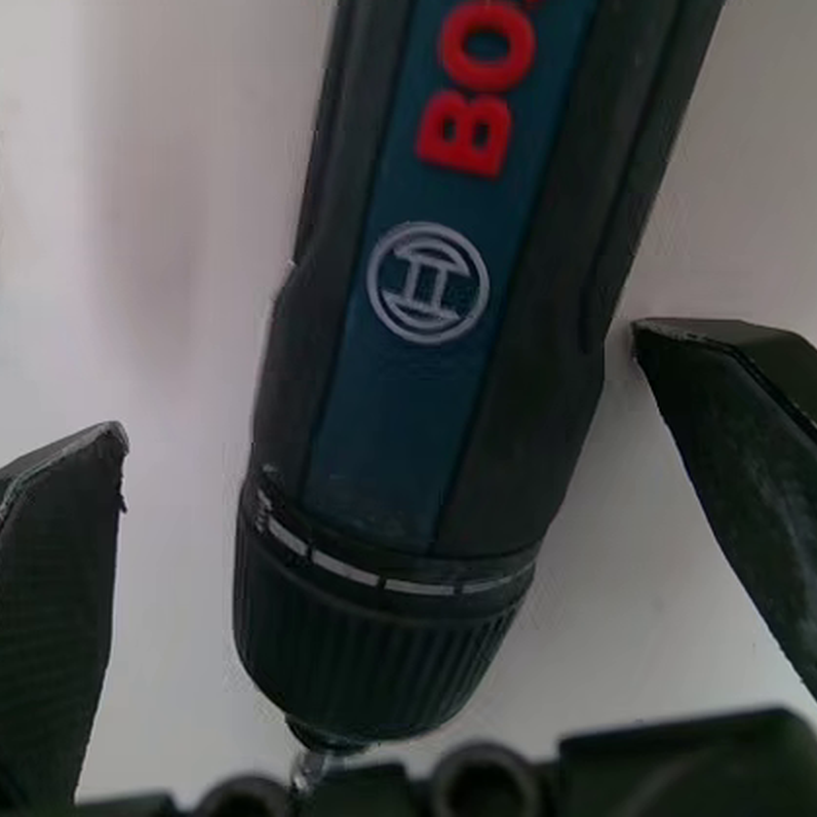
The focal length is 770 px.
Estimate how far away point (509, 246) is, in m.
0.078
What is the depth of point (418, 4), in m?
0.070
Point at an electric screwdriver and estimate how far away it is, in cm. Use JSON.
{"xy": [525, 22], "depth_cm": 7.0}
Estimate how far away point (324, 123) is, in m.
0.080
